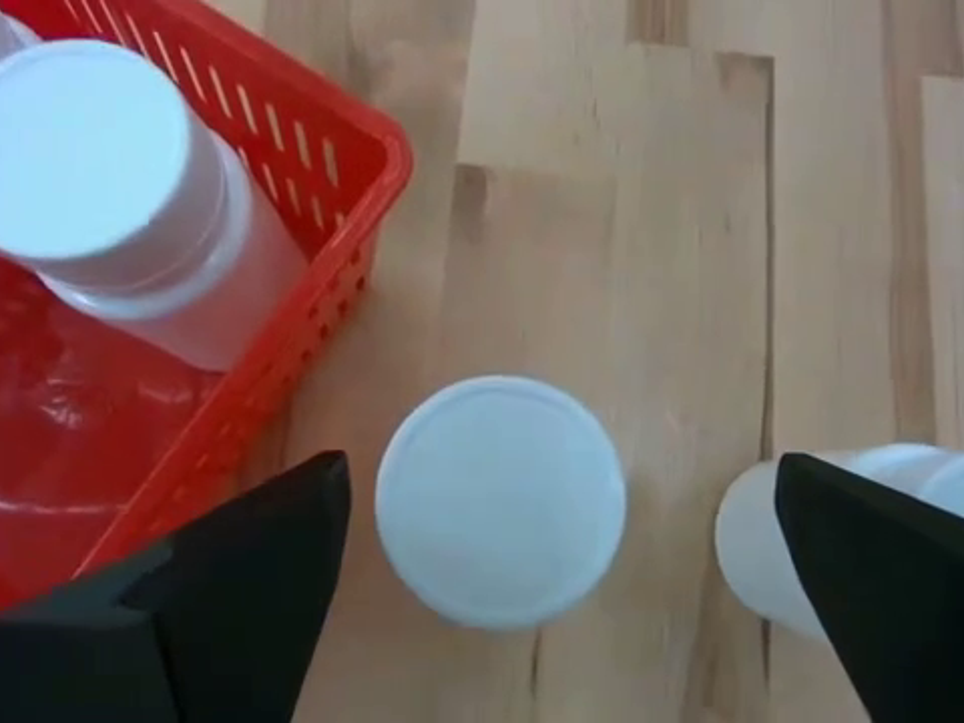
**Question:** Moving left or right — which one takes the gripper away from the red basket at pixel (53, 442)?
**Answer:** right

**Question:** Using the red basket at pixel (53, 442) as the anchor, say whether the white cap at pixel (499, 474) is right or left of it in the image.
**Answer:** right

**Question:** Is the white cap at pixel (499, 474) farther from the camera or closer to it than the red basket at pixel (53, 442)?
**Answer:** closer

